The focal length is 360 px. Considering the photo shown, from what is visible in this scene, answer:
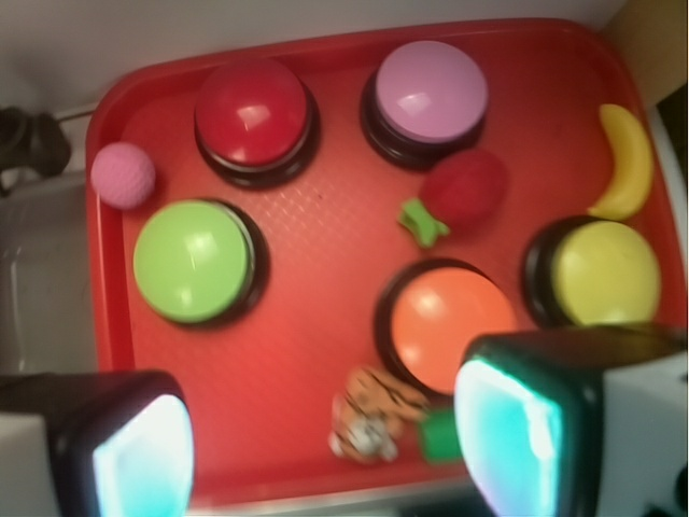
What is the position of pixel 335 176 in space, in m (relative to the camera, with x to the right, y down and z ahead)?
(0.006, -0.061, 0.249)

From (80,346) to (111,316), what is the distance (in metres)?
0.053

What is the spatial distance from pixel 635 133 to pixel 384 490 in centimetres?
30.1

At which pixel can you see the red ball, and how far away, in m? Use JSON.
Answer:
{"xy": [466, 187], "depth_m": 0.214}

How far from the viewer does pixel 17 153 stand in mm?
230

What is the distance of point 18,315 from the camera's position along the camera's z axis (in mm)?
257

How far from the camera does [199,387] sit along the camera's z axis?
23.2 cm

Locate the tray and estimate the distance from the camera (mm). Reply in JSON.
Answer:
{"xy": [313, 366], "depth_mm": 234}

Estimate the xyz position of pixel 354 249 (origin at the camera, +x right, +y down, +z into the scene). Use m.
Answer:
(0.019, -0.010, 0.243)

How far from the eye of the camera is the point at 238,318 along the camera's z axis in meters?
0.234

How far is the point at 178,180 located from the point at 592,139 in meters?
0.306

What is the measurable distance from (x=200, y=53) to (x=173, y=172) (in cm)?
9.0

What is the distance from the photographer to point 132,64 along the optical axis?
0.250m

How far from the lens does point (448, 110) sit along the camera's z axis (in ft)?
0.725

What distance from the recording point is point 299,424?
229 millimetres

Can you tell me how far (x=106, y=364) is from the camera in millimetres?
223
